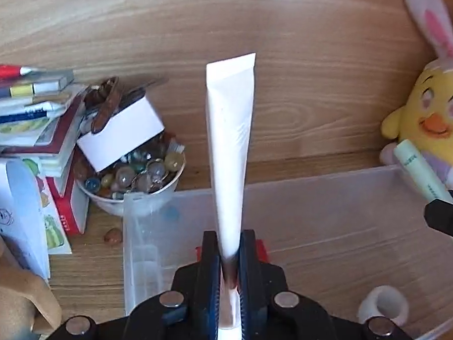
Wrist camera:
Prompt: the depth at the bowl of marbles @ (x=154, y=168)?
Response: About 27.0 centimeters.

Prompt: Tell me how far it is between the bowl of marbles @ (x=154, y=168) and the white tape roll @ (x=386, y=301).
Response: About 23.1 centimeters.

